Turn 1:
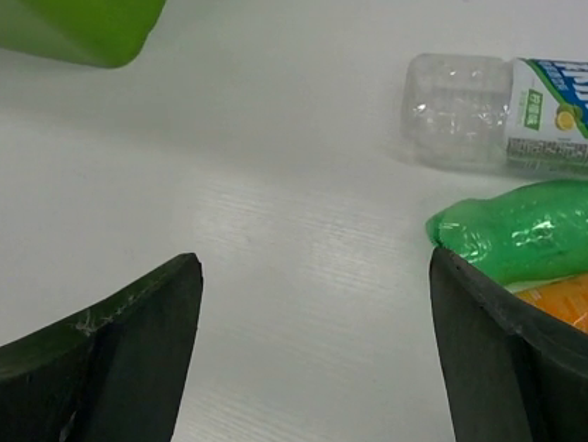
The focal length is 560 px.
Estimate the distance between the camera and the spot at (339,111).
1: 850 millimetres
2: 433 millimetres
2: 433 millimetres
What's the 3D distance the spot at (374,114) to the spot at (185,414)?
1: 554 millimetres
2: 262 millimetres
2: 262 millimetres
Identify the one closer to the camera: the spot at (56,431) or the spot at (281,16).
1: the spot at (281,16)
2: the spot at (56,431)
2: the spot at (56,431)
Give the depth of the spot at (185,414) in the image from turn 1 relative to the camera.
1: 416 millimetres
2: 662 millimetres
1: 416 millimetres
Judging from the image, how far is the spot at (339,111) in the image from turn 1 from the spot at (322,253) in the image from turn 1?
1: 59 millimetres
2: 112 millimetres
2: 112 millimetres
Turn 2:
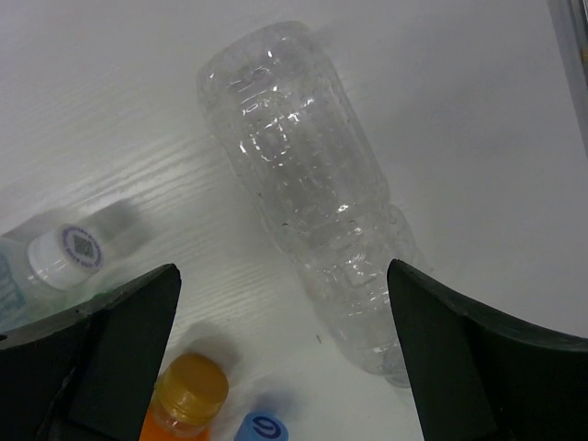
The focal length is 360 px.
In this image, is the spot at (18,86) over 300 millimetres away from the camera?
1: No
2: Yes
1: No
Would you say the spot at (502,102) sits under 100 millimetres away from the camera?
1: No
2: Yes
1: No
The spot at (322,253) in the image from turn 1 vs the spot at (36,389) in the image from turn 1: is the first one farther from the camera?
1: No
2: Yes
2: Yes
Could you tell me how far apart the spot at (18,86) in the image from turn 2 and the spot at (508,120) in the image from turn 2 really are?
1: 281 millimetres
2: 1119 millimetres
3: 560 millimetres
1: 281 millimetres
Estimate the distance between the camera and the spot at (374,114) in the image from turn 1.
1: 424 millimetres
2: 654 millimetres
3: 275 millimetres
1: 424 millimetres
